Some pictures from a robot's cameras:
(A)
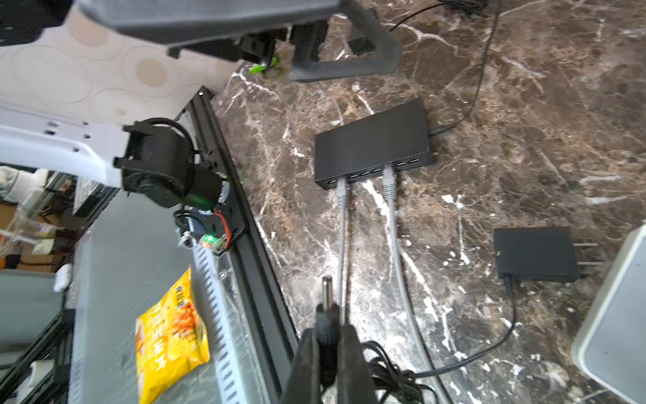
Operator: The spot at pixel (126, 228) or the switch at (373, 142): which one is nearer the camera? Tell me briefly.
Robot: Going with the switch at (373, 142).
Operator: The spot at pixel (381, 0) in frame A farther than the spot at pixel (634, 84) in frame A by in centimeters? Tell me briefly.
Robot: About 18.7 centimetres further away.
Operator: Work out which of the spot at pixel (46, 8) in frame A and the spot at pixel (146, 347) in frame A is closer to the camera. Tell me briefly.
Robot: the spot at pixel (46, 8) in frame A
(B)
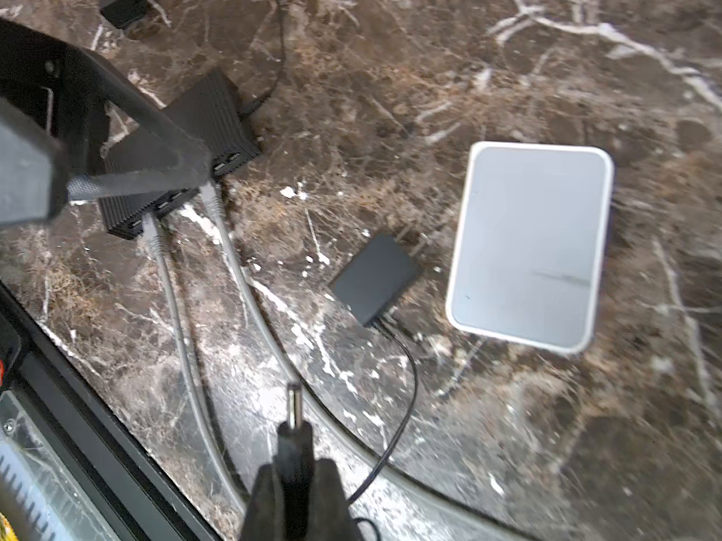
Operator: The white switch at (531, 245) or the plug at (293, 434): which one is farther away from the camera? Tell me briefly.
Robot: The white switch is more distant.
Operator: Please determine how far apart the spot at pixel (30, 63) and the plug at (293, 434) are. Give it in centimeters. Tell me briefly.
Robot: Looks like 16.9 centimetres.
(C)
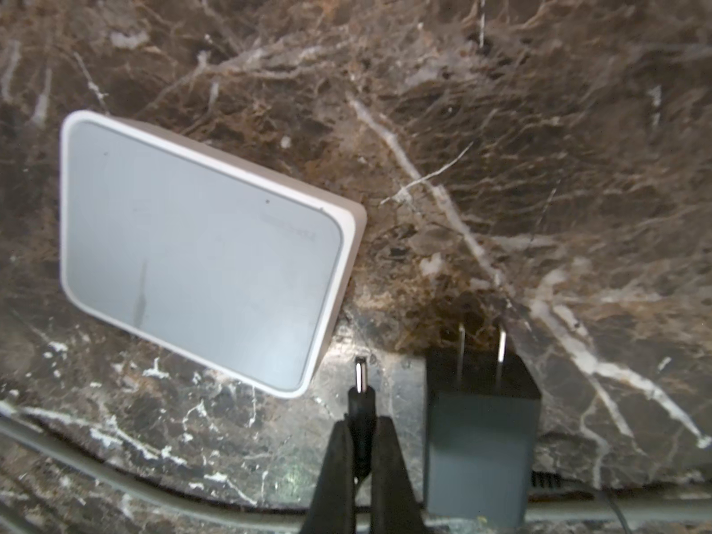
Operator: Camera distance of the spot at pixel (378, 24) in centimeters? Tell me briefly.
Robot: Roughly 9.4 centimetres from the viewpoint.
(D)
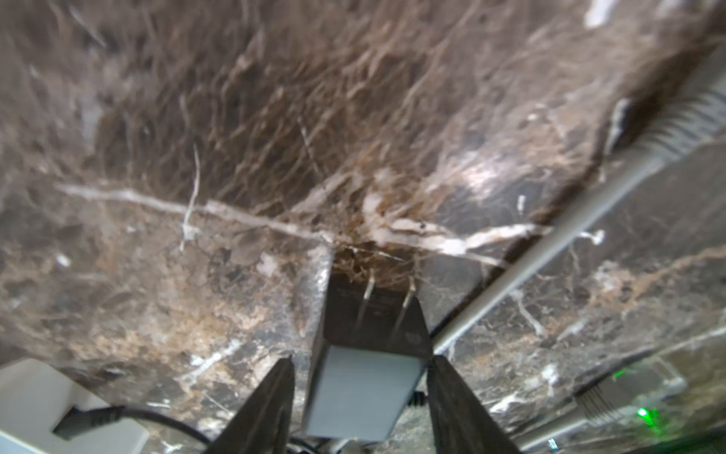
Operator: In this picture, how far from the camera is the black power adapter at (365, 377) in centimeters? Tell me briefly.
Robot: 8.0 centimetres from the camera.
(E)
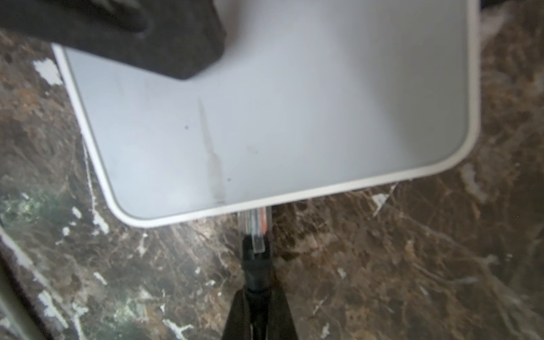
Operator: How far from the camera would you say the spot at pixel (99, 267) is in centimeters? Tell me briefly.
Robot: Approximately 9.7 centimetres.
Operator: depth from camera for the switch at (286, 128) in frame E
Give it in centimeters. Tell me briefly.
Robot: Somewhere near 6.4 centimetres.
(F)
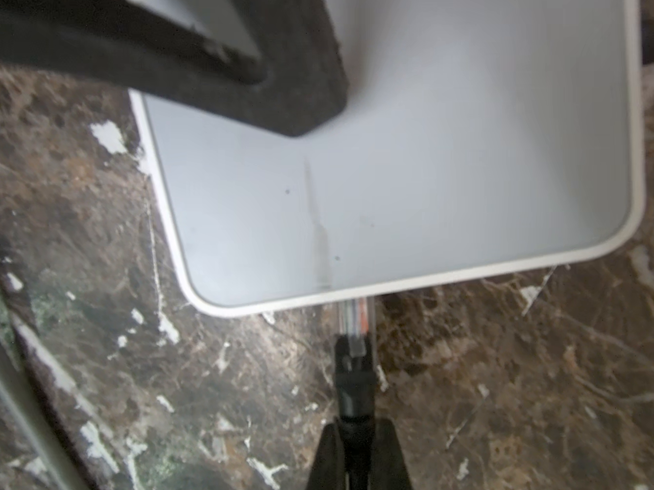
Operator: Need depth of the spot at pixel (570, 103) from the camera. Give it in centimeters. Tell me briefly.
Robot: Estimated at 6.3 centimetres.
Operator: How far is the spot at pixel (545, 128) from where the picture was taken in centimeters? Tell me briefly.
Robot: It's 6.5 centimetres away.
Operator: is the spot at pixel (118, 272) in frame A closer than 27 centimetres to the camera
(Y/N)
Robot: N
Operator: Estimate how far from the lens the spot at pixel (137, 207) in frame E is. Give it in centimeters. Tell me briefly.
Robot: Maybe 7.0 centimetres.
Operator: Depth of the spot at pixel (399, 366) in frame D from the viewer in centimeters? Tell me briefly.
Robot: Around 7.9 centimetres.
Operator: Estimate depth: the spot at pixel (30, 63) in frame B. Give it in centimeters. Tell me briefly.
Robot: It's 13.6 centimetres away.
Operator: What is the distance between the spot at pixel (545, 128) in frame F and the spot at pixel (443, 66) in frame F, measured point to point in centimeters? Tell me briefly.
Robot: Around 2.4 centimetres.
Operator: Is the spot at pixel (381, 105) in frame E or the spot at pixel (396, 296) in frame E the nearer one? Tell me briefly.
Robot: The spot at pixel (381, 105) in frame E is nearer the lens.
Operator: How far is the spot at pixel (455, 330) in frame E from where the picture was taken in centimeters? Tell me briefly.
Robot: Somewhere near 9.9 centimetres.
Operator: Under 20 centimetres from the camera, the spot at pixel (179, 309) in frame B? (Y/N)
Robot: N
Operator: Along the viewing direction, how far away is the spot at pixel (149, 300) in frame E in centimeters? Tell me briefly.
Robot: Roughly 10.0 centimetres.
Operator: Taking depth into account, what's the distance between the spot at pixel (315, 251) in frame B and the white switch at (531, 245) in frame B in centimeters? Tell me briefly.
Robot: Estimated: 13.2 centimetres.
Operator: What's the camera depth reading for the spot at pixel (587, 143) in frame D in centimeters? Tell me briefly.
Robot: Maybe 7.4 centimetres.
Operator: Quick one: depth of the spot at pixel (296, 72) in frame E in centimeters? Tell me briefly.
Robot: I'd estimate 6.1 centimetres.
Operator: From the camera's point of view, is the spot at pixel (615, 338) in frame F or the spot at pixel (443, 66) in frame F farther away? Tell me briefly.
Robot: The farther one is the spot at pixel (615, 338) in frame F.
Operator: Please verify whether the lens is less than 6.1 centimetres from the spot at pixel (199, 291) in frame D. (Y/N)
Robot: N
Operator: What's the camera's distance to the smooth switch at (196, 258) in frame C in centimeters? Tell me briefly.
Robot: The camera is 10.3 centimetres from the smooth switch at (196, 258) in frame C.
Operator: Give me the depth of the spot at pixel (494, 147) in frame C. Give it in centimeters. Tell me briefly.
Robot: Looks like 9.6 centimetres.
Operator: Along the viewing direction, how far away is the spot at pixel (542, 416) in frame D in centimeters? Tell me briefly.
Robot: It's 14.2 centimetres away.
